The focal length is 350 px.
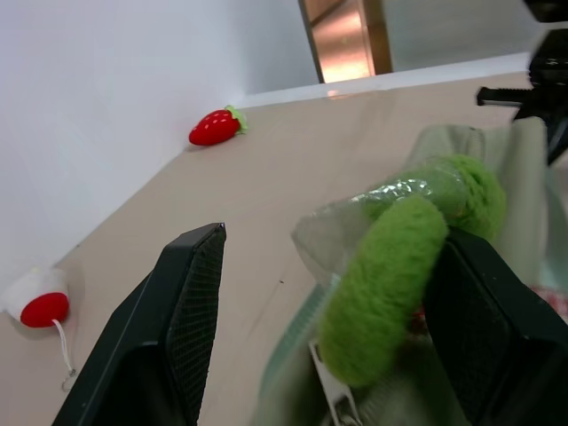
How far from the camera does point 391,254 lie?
0.234ft

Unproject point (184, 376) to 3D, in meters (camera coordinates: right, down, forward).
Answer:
(-0.019, 0.030, 0.064)

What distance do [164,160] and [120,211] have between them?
0.154 meters

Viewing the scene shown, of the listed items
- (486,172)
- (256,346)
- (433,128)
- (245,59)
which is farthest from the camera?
(245,59)

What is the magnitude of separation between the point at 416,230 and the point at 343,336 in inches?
1.08

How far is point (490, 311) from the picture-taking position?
6.1cm

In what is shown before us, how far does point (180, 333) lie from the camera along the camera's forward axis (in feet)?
0.207

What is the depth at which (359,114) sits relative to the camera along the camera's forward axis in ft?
1.932

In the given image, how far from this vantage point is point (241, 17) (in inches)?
33.94

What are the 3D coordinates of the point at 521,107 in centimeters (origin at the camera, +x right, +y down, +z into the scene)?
(16.1, -7.2, 23.6)

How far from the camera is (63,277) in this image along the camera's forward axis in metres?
0.448

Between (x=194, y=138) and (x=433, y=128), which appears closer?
(x=433, y=128)

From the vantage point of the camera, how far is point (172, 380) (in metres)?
0.061

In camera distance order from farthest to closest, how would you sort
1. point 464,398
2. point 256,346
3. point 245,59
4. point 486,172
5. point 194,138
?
point 245,59
point 194,138
point 256,346
point 486,172
point 464,398

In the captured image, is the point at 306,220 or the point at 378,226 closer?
the point at 378,226

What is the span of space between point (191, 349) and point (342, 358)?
0.032 m

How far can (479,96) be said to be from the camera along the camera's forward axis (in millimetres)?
272

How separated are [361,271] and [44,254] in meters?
0.578

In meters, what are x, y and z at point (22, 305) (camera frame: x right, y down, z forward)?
(-0.307, 0.108, 0.403)

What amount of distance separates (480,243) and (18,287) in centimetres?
53.4

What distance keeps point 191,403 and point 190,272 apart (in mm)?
25

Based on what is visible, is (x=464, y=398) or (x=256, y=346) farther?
(x=256, y=346)

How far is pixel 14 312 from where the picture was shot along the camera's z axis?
41.3 cm
